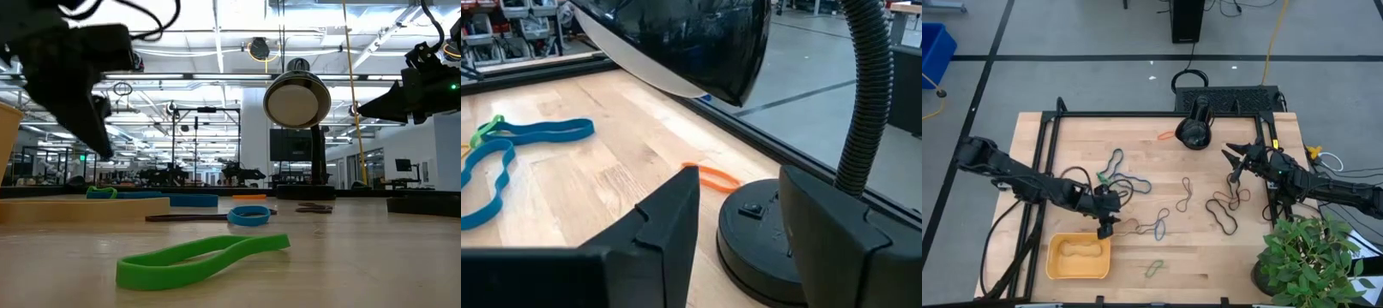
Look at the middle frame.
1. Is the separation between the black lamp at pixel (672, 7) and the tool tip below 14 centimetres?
Yes.
